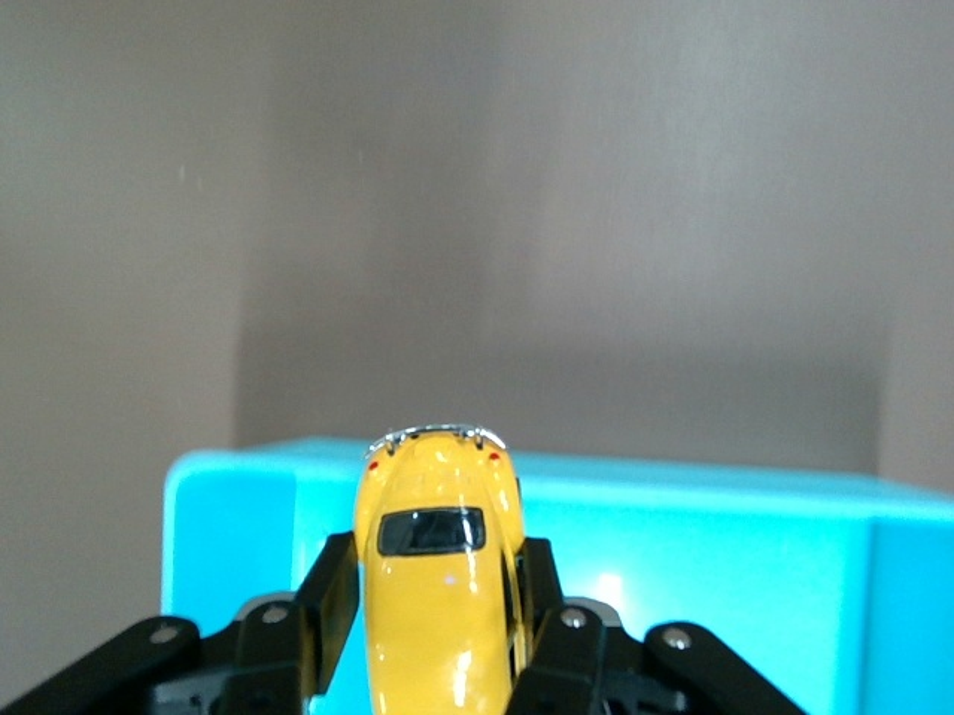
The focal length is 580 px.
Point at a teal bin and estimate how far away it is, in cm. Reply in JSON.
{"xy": [816, 572], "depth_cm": 29.1}
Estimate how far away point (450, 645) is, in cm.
13.4
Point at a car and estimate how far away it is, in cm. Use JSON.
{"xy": [438, 510], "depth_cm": 14.1}
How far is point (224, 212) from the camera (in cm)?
30.4
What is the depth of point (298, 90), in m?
0.301
